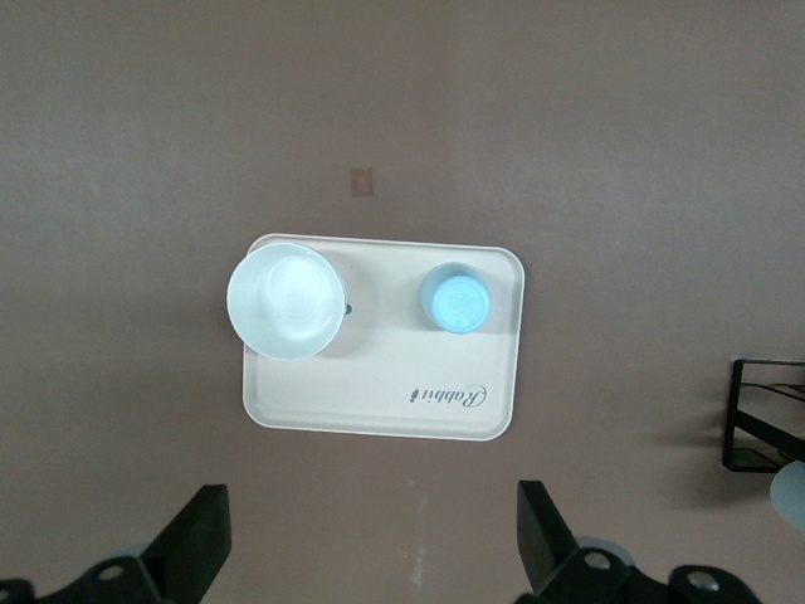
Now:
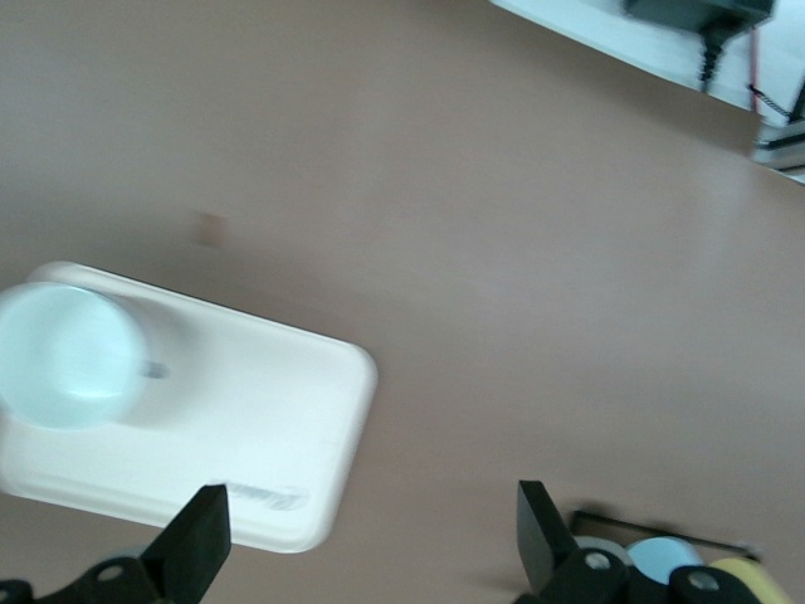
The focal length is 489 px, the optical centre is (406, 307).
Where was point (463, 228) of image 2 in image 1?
[573, 124]
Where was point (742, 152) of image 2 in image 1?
out of view
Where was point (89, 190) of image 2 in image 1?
[265, 173]
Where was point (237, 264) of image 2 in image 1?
[390, 204]
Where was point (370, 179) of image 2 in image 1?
[483, 103]
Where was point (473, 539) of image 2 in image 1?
[643, 403]
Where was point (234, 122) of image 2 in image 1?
[362, 87]
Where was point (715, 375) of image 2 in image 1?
out of view
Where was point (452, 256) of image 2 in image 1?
[568, 151]
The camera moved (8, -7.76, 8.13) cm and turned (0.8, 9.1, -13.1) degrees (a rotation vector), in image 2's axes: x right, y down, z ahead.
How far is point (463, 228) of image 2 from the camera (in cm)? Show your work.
Same point in image 1: (573, 124)
Lens distortion: small
Corrected for the turn = (573, 124) rotated by (-0.8, -9.1, 13.1) degrees = (524, 172)
Parallax in x = 524 - 463 = 61 px
Pixels from centre = 524 - 406 = 118 px
Depth = (focal length * move right - pixels from centre * move ahead) / parallax = (489 * 8 - 118 * 8.13) / 61 = (3912 - 959.34) / 61 = 2952.66 / 61 = 48.4 cm
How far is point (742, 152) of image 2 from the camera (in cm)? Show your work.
Same point in image 1: out of view, so can't triangulate
Estimated depth ≈ 50.2 cm
